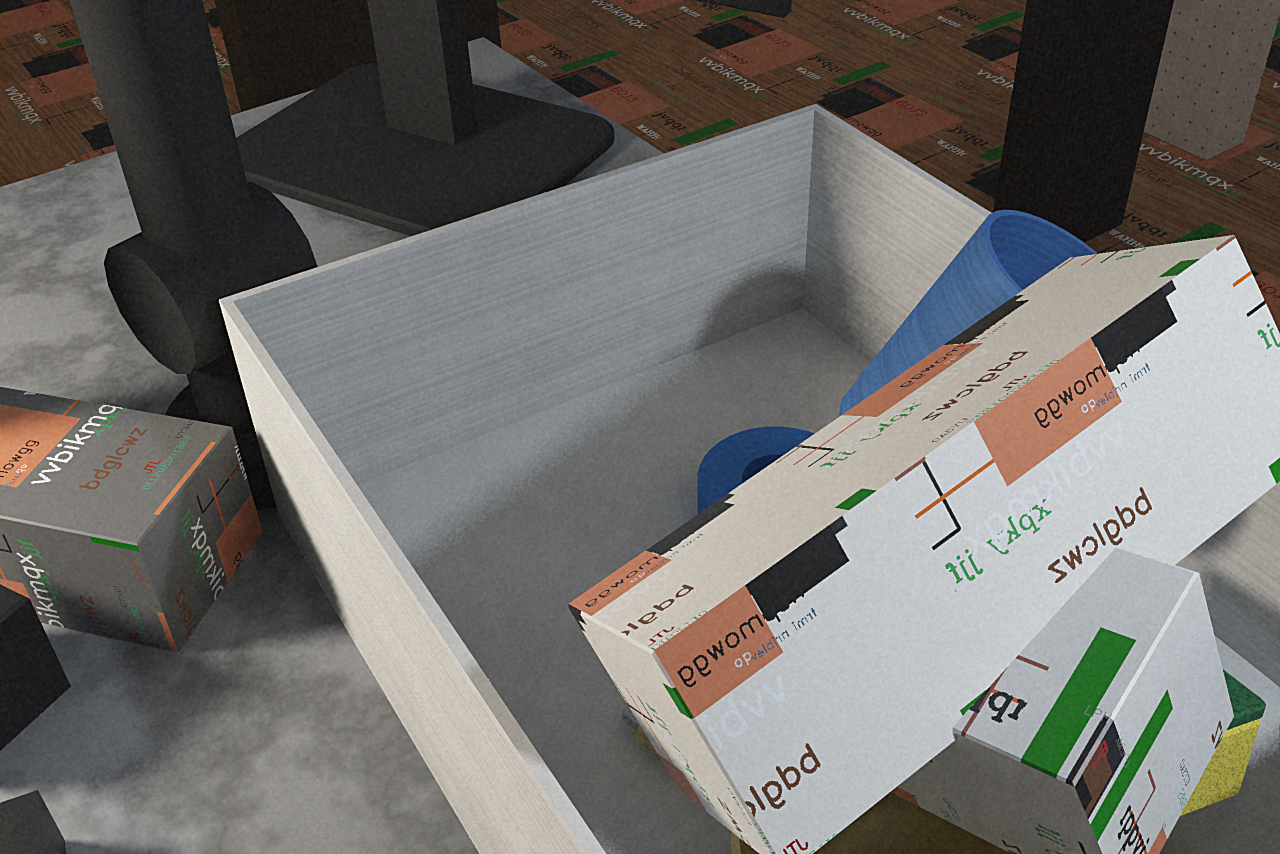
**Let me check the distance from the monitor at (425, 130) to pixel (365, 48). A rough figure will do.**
about 112 cm

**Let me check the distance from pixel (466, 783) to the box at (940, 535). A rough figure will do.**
about 20 cm

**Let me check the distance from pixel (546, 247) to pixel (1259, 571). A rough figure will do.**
about 33 cm

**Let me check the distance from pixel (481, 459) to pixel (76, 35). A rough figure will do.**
about 253 cm

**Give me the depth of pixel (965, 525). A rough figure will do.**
about 35 cm

